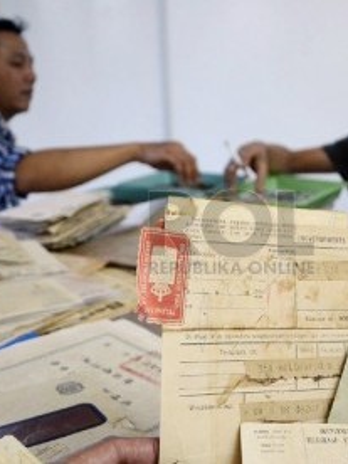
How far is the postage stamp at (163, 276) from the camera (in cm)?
40.7
